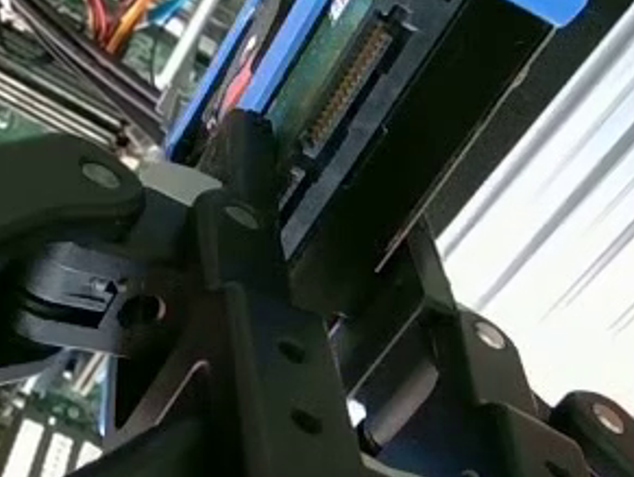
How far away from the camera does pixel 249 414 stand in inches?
3.13

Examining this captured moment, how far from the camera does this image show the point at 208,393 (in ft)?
0.293

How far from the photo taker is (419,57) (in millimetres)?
129

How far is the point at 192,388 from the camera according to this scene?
0.094m

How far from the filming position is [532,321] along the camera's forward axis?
524 millimetres

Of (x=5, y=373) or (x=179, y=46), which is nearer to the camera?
(x=5, y=373)

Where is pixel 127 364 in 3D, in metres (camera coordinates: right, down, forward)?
(-0.026, 0.017, 0.117)

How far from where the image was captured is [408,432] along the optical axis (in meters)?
0.123

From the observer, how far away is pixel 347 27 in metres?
0.136

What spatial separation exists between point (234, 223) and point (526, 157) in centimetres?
37.4

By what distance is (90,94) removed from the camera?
0.418 meters

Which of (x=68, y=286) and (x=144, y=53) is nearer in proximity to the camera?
(x=68, y=286)

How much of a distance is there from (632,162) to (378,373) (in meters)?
0.380

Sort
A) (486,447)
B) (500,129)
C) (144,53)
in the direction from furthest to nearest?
(144,53)
(500,129)
(486,447)

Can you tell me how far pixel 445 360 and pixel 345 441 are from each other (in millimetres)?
40

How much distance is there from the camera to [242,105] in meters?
0.160

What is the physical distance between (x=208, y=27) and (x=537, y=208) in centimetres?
26.4

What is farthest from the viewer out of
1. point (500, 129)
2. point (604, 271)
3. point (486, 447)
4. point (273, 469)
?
point (604, 271)

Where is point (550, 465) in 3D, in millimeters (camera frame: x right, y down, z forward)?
(26, 25, 97)

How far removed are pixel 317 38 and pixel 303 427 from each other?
3.13 inches

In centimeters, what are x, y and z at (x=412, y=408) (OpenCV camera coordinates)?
(1.4, 2.4, 12.4)

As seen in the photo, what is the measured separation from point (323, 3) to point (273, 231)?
47 mm

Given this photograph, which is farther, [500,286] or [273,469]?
[500,286]
